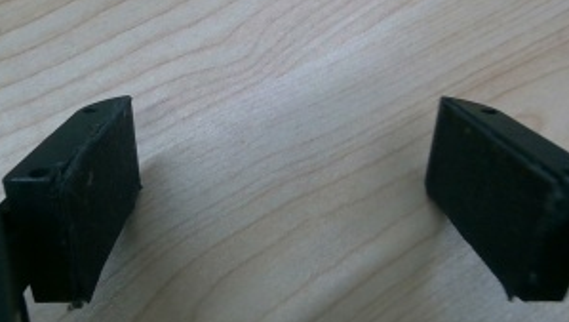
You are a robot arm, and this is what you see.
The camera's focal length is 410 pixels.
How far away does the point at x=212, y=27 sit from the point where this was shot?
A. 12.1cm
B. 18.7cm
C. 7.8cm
A
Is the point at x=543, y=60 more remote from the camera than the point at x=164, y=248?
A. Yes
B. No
A
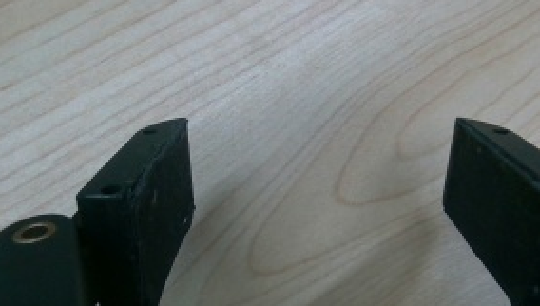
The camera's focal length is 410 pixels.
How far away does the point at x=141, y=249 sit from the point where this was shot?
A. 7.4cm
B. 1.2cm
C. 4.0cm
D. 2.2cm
A
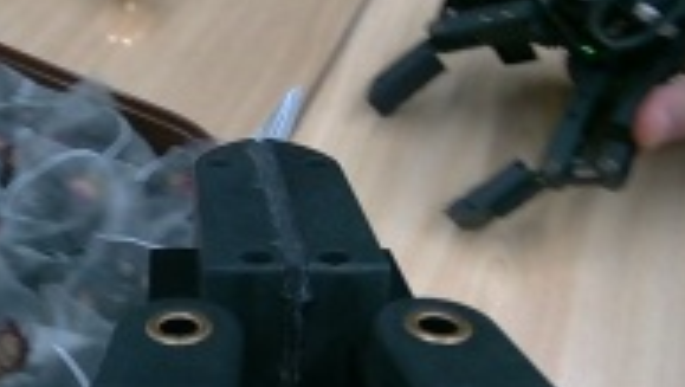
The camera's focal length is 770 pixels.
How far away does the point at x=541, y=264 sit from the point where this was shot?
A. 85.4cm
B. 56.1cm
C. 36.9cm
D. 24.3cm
C
